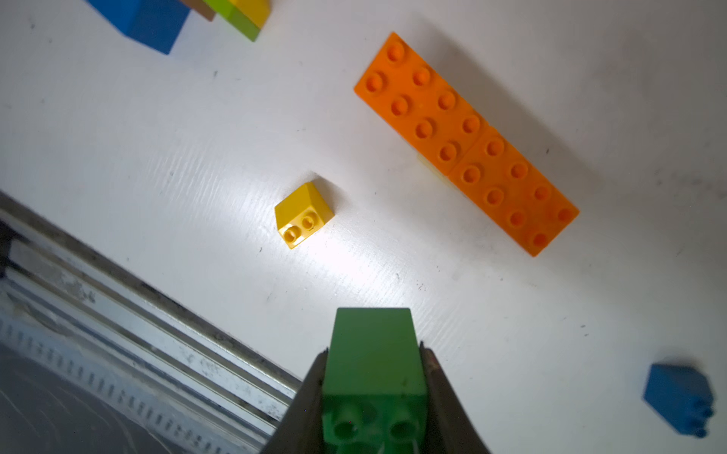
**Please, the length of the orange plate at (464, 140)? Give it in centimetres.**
6.3

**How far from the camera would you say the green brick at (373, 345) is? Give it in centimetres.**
9.2

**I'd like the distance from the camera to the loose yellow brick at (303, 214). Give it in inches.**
6.8

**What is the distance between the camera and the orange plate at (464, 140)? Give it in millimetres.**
131

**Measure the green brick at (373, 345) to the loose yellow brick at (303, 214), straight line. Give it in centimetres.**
10.4

